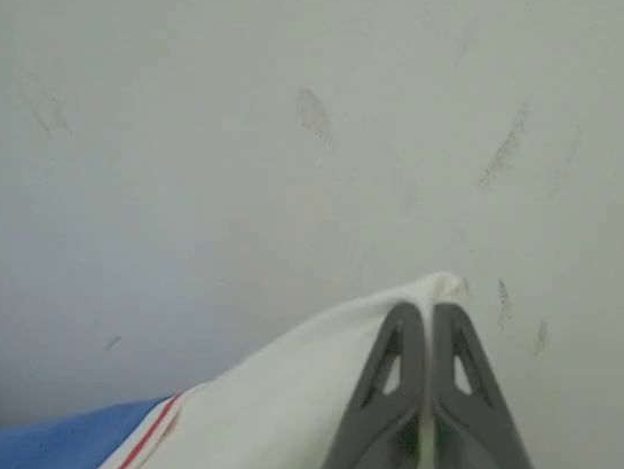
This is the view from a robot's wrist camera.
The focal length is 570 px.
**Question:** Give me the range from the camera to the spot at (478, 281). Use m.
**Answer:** About 0.183 metres from the camera.

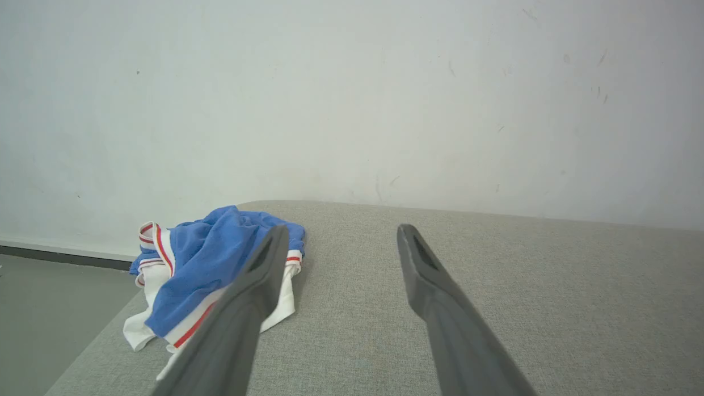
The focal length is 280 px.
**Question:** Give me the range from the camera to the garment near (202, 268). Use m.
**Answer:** About 0.265 metres from the camera.

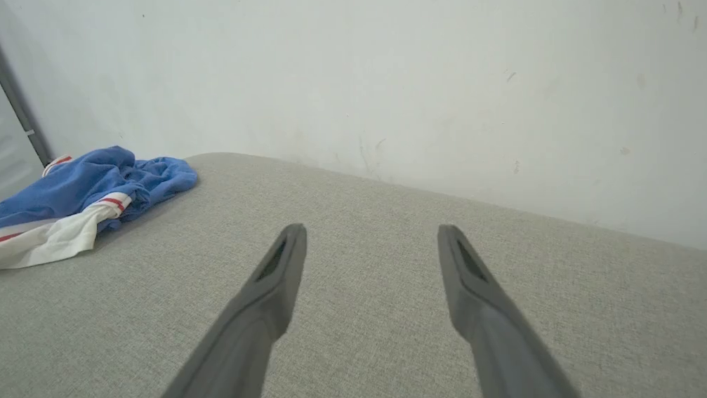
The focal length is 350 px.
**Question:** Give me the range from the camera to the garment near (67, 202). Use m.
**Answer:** About 0.374 metres from the camera.

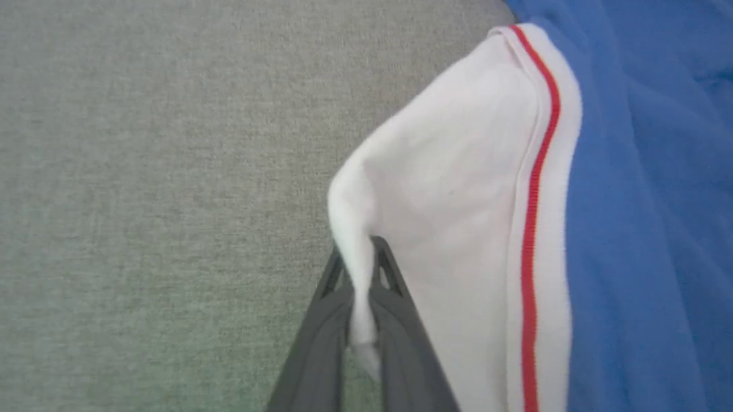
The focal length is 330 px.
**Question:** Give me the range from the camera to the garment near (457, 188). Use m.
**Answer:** About 0.115 metres from the camera.

